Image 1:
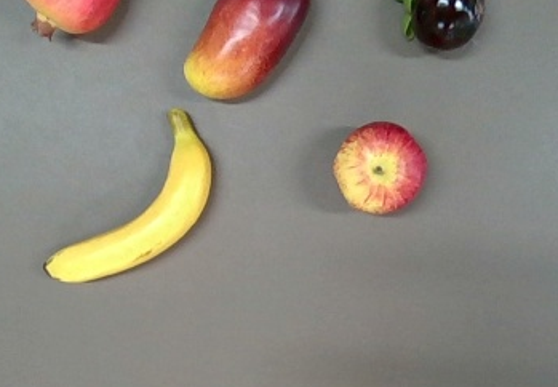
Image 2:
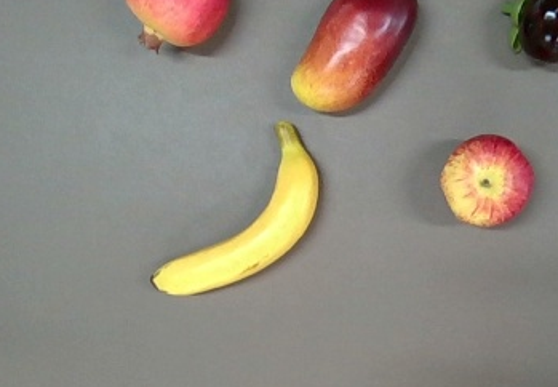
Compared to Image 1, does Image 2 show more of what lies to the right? no
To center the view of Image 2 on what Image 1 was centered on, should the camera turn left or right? right
